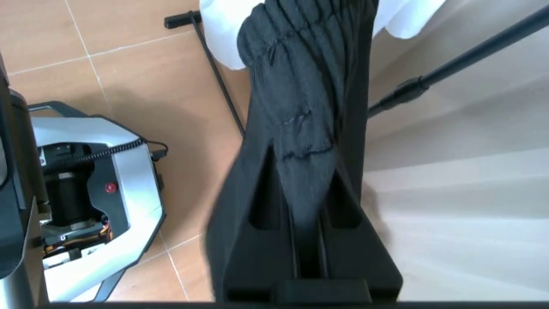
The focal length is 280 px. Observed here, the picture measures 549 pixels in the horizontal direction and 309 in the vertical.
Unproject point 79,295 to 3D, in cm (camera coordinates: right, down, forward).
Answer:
(-52.6, 38.3, 74.2)

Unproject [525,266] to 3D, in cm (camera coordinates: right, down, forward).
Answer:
(60.8, 26.8, 65.3)

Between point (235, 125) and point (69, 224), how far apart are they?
27.43 inches

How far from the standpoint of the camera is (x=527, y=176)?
22.66 inches

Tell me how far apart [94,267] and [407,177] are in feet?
3.187

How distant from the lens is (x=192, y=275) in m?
1.072

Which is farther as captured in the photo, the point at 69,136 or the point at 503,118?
the point at 69,136

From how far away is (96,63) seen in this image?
1.107 meters

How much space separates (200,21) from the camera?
1.271 m

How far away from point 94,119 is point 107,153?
0.116 meters

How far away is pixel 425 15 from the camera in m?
0.553

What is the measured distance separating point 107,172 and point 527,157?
1045mm

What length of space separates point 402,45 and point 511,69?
0.288 meters

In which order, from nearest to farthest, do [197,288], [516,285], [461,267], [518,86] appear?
1. [518,86]
2. [516,285]
3. [461,267]
4. [197,288]

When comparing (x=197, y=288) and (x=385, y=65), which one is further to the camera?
(x=197, y=288)

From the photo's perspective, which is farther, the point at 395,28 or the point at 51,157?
the point at 51,157

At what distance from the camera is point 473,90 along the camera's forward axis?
0.643m

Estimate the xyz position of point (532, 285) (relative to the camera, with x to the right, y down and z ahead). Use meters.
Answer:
(0.629, 0.315, 0.658)

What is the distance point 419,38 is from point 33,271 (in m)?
0.856

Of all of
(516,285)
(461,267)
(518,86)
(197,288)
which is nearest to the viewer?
(518,86)

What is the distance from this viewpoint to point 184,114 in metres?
1.173

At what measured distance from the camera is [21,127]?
318 mm

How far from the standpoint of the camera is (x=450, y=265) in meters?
0.885
